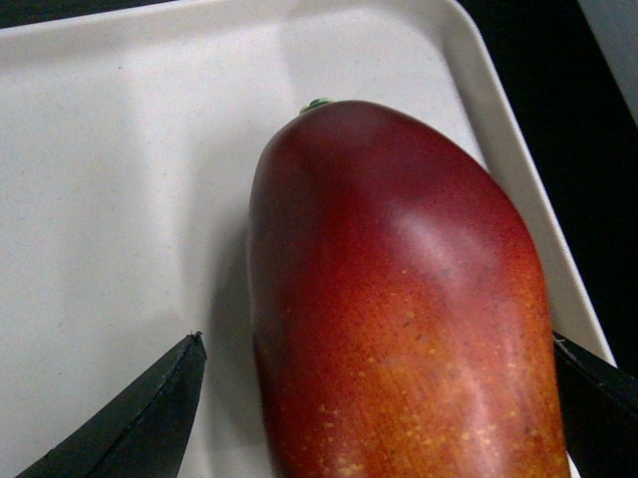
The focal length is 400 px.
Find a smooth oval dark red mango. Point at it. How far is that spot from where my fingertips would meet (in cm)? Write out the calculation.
Where the fingertips would meet: pixel (362, 338), depth ~ 10.0 cm
Smooth oval dark red mango: pixel (404, 354), depth ~ 6.2 cm
Forward = object depth - fingertip depth = 6.2 - 10.0 = -3.8 cm
Right of the fingertips ~ 0.3 cm
Down from the fingertips ~ -0.6 cm
Distance = sqrt(forward**2 + right**2 + down**2) = sqrt((-3.8)**2 + 0.3**2 + (-0.6)**2) = 3.9 cm
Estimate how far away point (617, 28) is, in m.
0.116
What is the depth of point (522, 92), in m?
0.136
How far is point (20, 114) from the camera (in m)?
0.125
